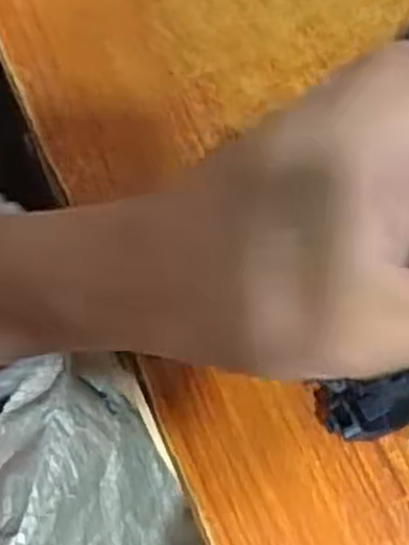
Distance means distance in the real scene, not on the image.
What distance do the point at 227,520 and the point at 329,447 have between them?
41 millimetres

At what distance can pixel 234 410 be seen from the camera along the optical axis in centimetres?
26.8

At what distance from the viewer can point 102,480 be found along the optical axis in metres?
0.351

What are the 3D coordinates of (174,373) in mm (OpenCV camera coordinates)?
(-10, 35, 281)

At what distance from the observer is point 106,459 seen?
0.346 metres

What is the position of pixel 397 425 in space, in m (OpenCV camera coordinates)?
(0.062, 0.050, 0.255)

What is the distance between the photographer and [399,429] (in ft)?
0.843

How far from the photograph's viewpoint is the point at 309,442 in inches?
10.29

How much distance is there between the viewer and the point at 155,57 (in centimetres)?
35.7

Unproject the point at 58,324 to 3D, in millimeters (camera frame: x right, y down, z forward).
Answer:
(-33, 13, 194)

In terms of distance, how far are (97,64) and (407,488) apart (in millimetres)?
211

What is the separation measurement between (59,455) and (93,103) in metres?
0.140

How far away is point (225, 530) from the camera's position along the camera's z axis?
0.252m

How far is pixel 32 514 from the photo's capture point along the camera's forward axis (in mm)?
294

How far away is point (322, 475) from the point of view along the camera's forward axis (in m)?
0.255
